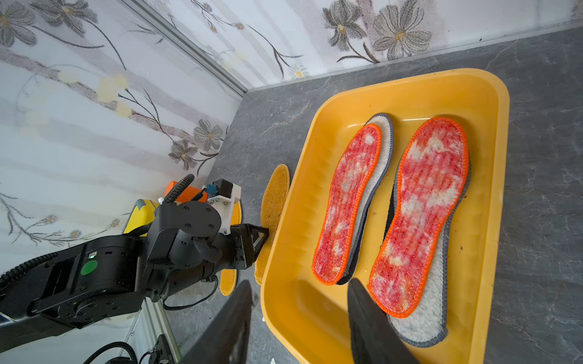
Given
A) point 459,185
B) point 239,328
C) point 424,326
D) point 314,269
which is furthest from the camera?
point 314,269

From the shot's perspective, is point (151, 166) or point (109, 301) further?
point (151, 166)

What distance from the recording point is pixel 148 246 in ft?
0.80

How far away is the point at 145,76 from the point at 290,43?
45.8cm

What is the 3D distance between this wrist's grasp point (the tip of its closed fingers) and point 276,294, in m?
0.25

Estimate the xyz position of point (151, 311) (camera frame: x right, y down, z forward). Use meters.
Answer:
(-0.465, 0.404, 0.660)

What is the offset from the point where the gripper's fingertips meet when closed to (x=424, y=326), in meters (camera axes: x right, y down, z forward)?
(0.136, 0.097, 0.121)

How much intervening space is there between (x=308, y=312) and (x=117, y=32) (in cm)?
79.5

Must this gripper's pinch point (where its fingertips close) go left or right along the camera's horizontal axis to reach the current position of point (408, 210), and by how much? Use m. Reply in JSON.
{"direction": "right", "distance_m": 0.143}

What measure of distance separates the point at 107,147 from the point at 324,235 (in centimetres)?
66.9

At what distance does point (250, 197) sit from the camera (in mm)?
534

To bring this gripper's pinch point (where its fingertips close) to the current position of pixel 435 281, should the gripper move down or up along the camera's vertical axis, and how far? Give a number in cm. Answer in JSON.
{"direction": "down", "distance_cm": 5.7}

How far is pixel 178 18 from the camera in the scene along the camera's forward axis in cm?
59.7

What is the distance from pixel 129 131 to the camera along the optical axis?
2.040 ft

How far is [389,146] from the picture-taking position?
0.31 m

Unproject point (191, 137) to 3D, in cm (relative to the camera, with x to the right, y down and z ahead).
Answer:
(-37.7, -13.2, 74.2)

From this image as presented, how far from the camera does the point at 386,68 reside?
1.293 ft

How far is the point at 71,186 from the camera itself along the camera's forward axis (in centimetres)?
55.6

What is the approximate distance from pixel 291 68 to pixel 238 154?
0.939 feet

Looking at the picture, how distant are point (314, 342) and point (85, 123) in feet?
2.42

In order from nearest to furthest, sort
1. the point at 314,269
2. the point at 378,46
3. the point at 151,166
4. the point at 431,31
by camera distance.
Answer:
the point at 314,269
the point at 431,31
the point at 378,46
the point at 151,166

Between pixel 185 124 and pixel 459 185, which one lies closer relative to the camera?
pixel 459 185

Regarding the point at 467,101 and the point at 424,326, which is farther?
the point at 467,101

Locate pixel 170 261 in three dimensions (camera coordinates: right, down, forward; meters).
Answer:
(-0.152, 0.097, 0.250)

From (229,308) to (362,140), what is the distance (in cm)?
31.1

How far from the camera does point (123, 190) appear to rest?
0.64 m

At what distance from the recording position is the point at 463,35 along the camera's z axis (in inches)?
12.78
